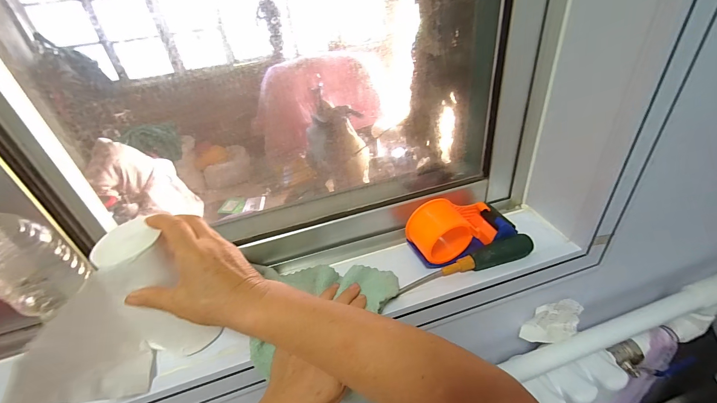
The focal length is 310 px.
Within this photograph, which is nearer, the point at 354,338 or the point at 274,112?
the point at 354,338

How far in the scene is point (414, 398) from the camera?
0.792 feet

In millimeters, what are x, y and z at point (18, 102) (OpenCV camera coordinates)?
(-341, -100, 309)

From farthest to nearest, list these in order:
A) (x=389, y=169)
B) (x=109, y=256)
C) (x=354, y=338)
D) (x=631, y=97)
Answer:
(x=389, y=169) > (x=631, y=97) > (x=109, y=256) > (x=354, y=338)

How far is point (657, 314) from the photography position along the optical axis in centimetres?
52.7

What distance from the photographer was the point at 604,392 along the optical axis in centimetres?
49.1

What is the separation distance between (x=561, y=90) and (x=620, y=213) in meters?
0.180

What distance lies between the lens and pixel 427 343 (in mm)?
258

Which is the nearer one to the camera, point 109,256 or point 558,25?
point 109,256

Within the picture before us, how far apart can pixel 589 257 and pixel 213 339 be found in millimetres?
535

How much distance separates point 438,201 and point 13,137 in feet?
1.550

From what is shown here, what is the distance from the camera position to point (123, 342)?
0.340 meters

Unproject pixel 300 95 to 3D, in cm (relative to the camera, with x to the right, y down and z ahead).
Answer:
(-50.5, -92.3, 269.6)

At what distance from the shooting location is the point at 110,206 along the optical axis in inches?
54.28

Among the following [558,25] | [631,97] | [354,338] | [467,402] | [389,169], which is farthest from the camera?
[389,169]

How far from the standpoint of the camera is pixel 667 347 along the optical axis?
1.800 ft

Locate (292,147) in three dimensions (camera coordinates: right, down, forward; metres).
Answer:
(-0.590, -0.476, 2.741)

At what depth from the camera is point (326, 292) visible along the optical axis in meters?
0.380

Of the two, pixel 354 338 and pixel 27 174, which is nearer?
pixel 354 338

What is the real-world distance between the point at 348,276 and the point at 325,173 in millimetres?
2070

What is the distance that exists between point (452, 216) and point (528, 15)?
25.4cm

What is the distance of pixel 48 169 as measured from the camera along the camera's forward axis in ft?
1.090

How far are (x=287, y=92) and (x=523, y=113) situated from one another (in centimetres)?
246.9
